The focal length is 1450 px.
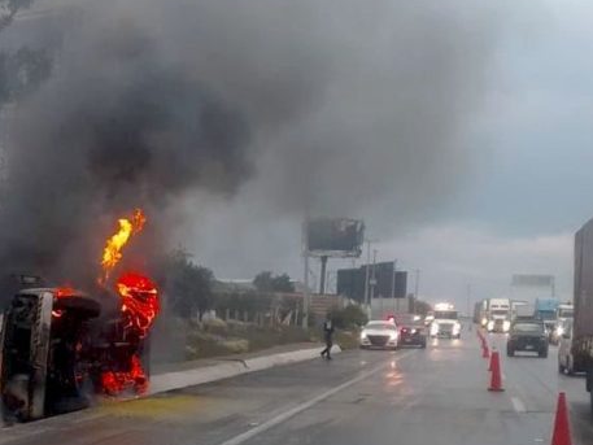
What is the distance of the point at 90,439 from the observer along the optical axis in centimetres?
1753

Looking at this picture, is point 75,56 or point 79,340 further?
point 75,56

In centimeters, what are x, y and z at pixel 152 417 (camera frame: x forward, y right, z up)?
(2140, -213, -287)

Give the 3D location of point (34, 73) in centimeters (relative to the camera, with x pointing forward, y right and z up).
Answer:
(3522, -646, 368)

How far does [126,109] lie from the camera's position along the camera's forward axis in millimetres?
29252

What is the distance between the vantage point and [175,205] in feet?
103

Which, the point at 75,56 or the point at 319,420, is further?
the point at 75,56

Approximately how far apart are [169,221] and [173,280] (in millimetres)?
4769

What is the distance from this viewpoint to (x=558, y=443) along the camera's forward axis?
46.3 feet

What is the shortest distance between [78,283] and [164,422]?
765 cm

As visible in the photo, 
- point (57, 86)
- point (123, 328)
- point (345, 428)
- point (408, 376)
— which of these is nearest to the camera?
point (345, 428)

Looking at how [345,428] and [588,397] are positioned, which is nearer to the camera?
[345,428]

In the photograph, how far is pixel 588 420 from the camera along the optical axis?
23.1m

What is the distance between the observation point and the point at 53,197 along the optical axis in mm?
28914

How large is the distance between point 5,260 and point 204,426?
10.8 metres

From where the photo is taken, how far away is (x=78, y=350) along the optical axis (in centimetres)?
2311

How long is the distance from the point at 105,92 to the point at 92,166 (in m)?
1.56

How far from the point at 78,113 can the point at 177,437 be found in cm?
1292

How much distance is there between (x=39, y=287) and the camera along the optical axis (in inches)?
927

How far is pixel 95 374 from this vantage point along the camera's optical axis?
2440 centimetres

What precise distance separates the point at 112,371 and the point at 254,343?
103 feet

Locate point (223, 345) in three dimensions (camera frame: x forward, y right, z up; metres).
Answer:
(49.41, -2.49, -4.18)

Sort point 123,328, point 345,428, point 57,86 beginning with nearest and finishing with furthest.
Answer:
1. point 345,428
2. point 123,328
3. point 57,86
